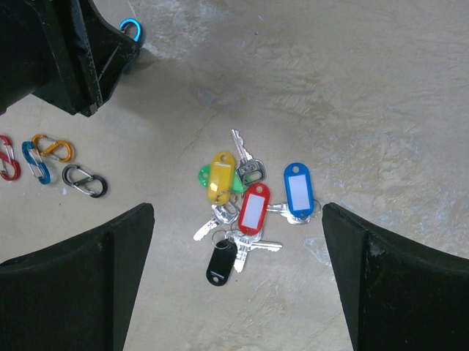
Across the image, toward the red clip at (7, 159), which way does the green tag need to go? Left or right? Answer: left
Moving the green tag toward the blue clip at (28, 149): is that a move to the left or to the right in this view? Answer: left
